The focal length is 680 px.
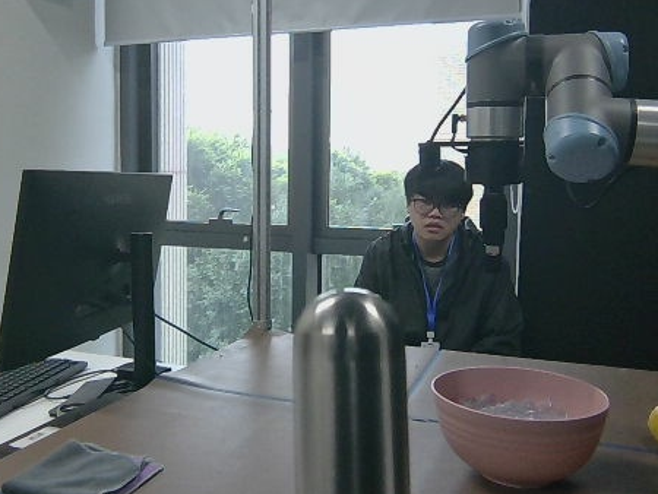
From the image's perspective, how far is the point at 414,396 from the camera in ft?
3.528

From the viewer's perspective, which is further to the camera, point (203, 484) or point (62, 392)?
point (62, 392)

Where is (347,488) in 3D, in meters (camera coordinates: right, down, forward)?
(0.003, 0.046, 0.131)

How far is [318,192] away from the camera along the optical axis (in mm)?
2741

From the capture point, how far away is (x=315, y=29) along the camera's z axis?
251.7 cm

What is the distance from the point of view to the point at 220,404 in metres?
1.029

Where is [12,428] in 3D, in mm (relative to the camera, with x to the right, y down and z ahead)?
(-543, 312, 1167)

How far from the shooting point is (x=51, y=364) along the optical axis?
4.883 ft

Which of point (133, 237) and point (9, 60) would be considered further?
point (9, 60)

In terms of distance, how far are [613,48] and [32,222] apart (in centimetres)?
86.1

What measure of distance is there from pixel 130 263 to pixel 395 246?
3.523 feet

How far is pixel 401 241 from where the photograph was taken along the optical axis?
2.168 meters

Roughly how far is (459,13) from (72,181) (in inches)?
66.62

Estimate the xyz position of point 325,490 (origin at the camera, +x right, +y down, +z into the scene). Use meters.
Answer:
(-0.001, 0.046, 0.132)

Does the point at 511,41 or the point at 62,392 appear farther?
the point at 62,392

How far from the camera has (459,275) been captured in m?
2.090

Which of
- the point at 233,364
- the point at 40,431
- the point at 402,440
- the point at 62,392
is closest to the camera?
the point at 402,440

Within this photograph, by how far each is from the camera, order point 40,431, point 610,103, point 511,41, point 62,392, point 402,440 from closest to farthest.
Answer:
point 402,440, point 610,103, point 511,41, point 40,431, point 62,392

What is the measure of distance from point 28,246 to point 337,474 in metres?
1.025

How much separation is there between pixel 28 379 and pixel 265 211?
1.940 feet

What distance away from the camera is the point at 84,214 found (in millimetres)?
1164

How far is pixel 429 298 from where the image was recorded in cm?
211.6

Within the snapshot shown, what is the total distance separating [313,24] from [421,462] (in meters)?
2.014
